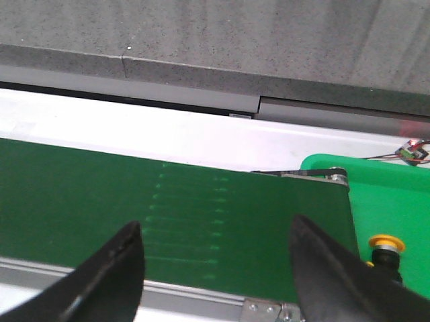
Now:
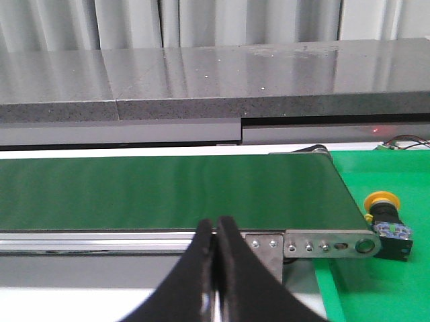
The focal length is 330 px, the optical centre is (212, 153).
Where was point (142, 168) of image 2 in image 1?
[147, 178]
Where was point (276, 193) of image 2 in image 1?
[283, 245]
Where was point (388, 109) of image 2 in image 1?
[427, 111]
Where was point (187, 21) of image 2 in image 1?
out of view
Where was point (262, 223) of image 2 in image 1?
[263, 291]
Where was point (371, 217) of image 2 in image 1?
[372, 265]
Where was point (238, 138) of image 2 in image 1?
[254, 111]
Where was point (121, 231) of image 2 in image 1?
hidden
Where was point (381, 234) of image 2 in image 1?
hidden
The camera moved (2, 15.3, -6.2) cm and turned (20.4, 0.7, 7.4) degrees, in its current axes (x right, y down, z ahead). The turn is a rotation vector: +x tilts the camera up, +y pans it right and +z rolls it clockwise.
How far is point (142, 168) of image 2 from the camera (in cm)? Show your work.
In image 1: (147, 178)
Lens distortion: small
With the camera's turn undone = (147, 178) rotated by (-20.4, -0.7, -7.4) degrees = (148, 315)
Shift in y = 315 - 168 = 147 px
Pixels from centre = 315 - 153 = 162 px
Depth = (focal length × move down - pixels from centre × move ahead) / shift = (330 × 15.3 - 162 × (-6.2)) / 147 = (5049 - (-1004.4)) / 147 = 6053.4 / 147 = 41.2 cm
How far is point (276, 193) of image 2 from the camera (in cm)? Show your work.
In image 1: (283, 245)
Lens distortion: small
With the camera's turn undone = (283, 245) rotated by (-20.4, -0.7, -7.4) degrees = (313, 379)
Shift in y = 379 - 193 = 186 px
Pixels from centre = 379 - 153 = 226 px
Depth = (focal length × move down - pixels from centre × move ahead) / shift = (330 × 15.3 - 226 × (-6.2)) / 186 = (5049 - (-1401.2)) / 186 = 6450.2 / 186 = 34.7 cm
